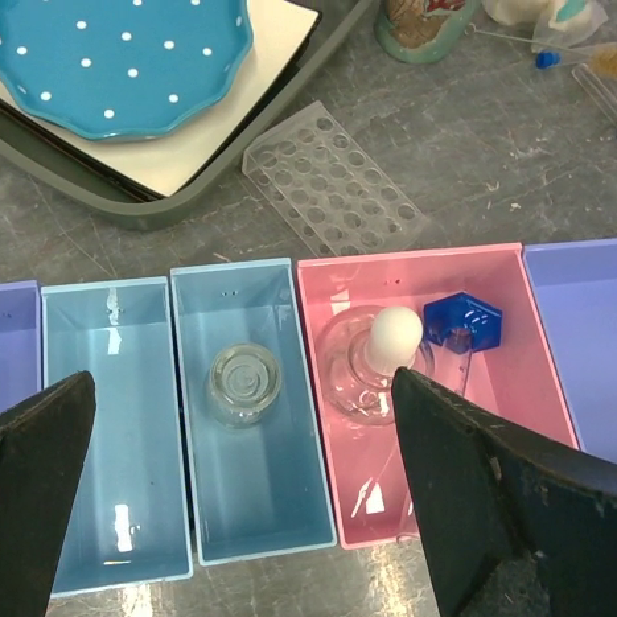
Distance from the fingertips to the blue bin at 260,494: 22.0 cm.
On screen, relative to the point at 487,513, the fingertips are higher.
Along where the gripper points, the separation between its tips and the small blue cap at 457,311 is 14.6 cm.
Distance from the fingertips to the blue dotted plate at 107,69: 32.8 cm.
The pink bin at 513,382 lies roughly 27.6 cm from the fingertips.
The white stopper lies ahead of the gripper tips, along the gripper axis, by 8.5 cm.
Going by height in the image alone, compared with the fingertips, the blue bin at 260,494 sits lower.
